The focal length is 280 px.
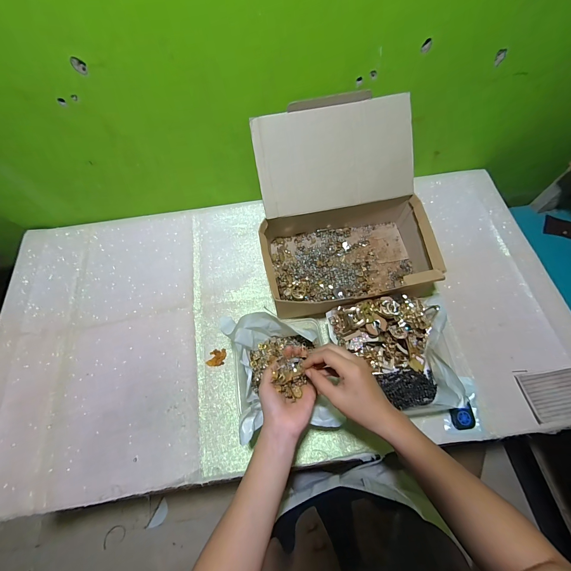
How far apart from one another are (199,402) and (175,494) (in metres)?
0.826

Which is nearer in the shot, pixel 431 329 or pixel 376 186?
pixel 431 329

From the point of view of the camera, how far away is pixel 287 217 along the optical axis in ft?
1.954

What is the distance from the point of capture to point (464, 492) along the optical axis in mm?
300

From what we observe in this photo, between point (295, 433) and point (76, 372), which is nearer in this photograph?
point (295, 433)

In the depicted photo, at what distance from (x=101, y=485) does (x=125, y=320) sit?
0.985ft

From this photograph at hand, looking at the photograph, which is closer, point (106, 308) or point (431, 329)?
point (431, 329)

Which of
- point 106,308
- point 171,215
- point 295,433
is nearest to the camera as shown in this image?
point 295,433

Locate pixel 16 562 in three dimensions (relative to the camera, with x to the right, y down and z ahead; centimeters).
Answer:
(-96.0, 98.9, 100.7)

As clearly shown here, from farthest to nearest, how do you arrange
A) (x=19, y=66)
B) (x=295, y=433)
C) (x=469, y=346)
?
(x=469, y=346)
(x=19, y=66)
(x=295, y=433)

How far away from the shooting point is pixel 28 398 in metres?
0.544

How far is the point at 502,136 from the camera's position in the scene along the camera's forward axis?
2.181ft

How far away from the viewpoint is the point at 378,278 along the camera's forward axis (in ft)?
2.049

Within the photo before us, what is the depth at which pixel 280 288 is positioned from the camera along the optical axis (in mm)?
620

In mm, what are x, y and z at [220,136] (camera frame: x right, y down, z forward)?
(-130, -300, 567)

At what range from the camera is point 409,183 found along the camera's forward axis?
1.902 ft

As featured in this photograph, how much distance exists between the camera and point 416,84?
1.708 ft

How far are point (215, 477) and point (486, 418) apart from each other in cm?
48.7

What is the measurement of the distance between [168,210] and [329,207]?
41.3 centimetres

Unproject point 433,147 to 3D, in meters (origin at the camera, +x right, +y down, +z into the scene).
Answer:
(0.348, -0.325, 0.664)

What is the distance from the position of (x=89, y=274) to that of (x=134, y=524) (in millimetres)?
977

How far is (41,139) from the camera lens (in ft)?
1.745

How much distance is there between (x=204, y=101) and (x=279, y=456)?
1.910 ft
